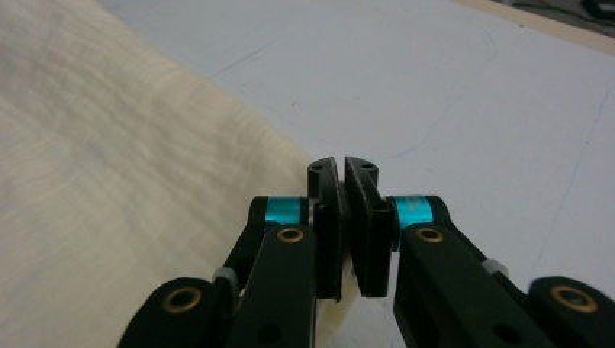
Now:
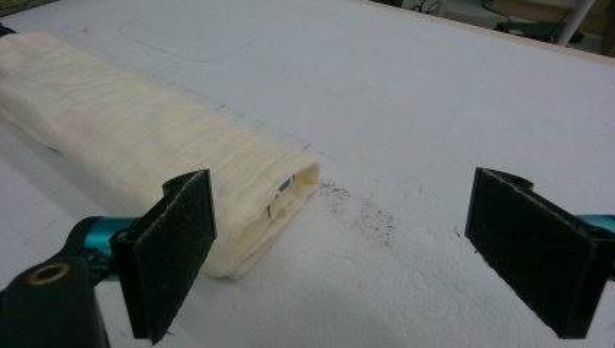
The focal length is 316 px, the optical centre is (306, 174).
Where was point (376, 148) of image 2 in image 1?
hidden
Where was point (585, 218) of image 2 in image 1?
on the gripper
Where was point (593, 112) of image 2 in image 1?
out of view
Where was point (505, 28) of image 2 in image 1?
[595, 2]
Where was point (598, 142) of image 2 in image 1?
out of view
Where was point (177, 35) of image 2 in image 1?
[162, 34]
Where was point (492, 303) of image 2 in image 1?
out of view
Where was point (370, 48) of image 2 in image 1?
[424, 72]
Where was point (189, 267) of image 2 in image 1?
on the gripper
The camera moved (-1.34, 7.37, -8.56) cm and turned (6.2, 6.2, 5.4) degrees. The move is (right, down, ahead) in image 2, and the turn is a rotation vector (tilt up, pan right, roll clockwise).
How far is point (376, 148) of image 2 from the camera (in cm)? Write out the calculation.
Match in image 1: hidden, so can't triangulate
Depth by eye ≈ 21.2 cm
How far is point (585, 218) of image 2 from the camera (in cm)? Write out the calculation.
Match in image 1: it moves with the camera, so can't triangulate
Depth by eye ≈ 7.1 cm
